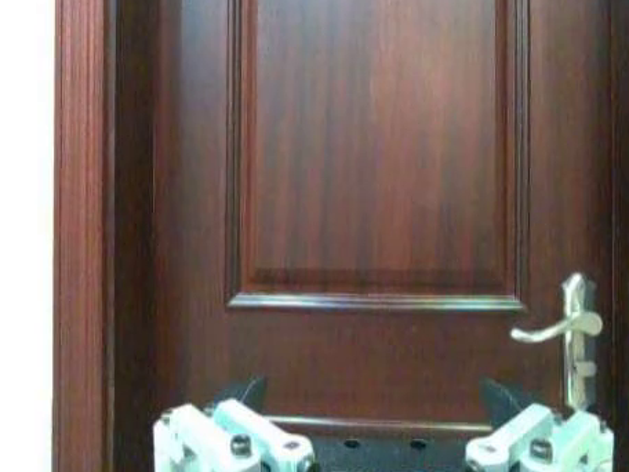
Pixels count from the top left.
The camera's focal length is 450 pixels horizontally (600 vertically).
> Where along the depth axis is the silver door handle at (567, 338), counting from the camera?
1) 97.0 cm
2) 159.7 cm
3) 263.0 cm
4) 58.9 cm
4
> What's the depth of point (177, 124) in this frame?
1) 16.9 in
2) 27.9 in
2
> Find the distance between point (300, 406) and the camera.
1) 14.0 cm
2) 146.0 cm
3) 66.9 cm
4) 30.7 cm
3
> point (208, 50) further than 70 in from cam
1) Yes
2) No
2
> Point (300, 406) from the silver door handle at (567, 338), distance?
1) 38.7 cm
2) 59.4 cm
1
